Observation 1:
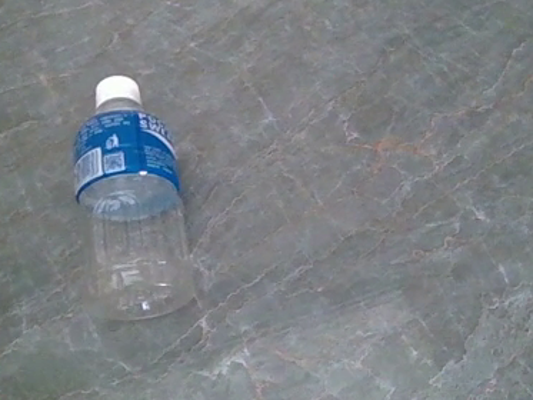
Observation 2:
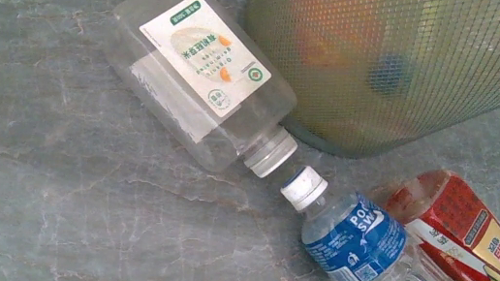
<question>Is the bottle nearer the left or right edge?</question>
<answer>right</answer>
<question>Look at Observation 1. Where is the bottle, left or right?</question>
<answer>left</answer>
